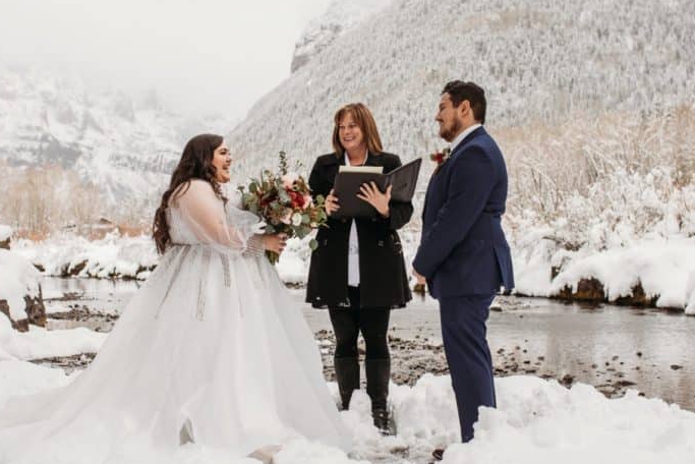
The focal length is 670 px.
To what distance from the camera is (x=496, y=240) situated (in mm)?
4271

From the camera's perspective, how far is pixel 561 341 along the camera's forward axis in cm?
1308

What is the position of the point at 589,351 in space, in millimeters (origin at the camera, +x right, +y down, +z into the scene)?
(4267, 2103, 11790)

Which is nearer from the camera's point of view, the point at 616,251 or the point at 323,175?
the point at 323,175

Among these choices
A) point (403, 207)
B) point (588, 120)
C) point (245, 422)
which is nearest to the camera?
point (245, 422)

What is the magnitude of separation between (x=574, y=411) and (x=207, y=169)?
312cm

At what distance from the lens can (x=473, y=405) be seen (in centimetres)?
441

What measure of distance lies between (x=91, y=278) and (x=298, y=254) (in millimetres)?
13899

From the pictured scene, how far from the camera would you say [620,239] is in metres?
25.0

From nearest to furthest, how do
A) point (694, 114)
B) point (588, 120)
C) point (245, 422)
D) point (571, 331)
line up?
point (245, 422)
point (571, 331)
point (694, 114)
point (588, 120)

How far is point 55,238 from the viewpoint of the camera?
67740mm

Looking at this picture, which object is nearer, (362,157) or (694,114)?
(362,157)

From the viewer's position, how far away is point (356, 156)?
5293 mm

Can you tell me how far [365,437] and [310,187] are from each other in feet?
6.58

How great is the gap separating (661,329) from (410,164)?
38.8 ft

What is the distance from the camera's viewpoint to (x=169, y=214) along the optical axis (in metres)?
4.64

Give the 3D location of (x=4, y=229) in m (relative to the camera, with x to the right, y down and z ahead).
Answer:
(-7.56, -0.06, 14.93)

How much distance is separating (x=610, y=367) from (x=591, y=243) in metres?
16.6

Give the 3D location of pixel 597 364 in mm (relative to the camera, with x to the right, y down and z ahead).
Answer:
(3882, 2056, 10381)

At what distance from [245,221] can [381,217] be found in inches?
40.9

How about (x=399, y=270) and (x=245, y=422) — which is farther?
(x=399, y=270)

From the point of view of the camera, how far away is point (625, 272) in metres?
20.9

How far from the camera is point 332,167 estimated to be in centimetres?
544
